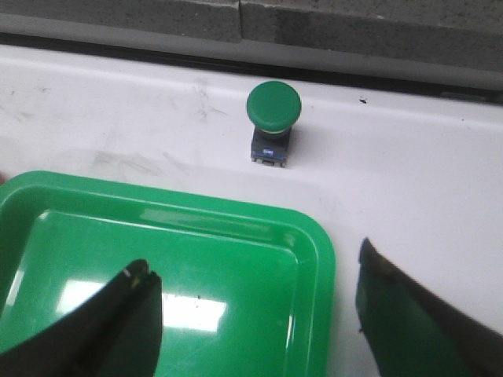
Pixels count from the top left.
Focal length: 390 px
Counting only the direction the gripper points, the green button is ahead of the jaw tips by 0.166 meters.
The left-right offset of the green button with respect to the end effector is 0.012 meters right.
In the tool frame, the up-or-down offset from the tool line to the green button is 0.027 meters up.
